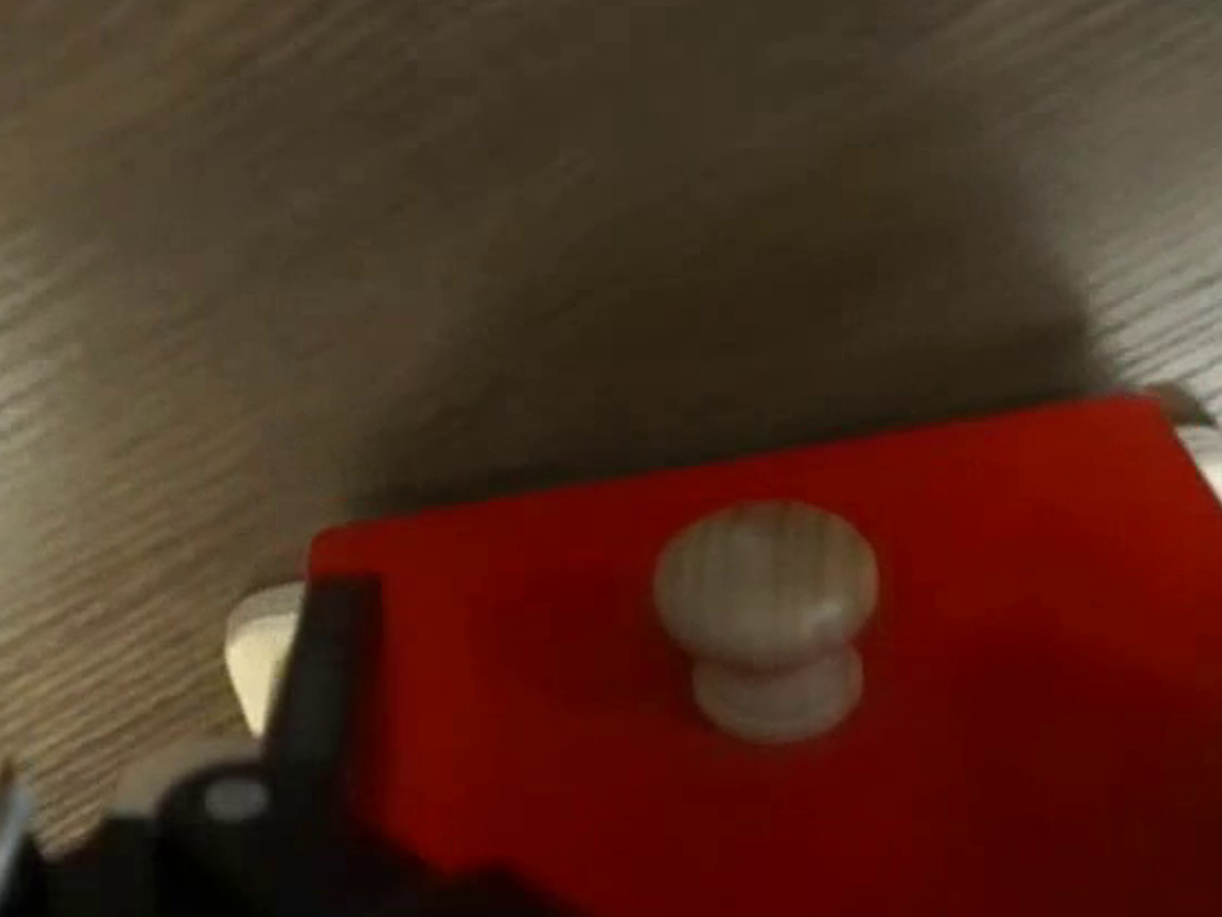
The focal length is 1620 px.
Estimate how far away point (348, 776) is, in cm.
12.2
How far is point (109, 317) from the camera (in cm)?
21.7
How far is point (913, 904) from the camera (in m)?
0.153
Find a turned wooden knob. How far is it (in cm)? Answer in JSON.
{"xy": [770, 588], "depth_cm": 17.5}
